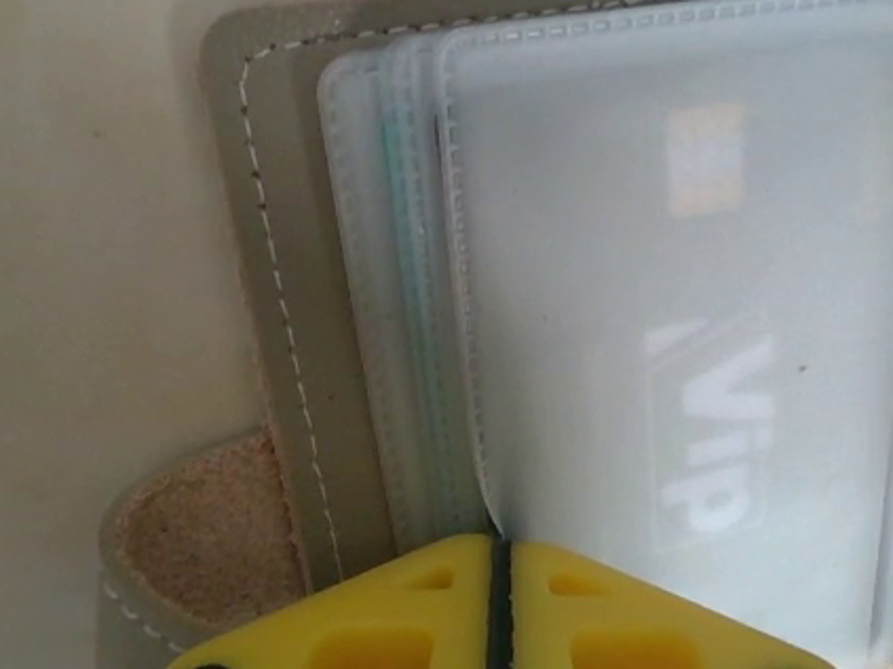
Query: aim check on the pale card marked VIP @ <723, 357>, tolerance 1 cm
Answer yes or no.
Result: No
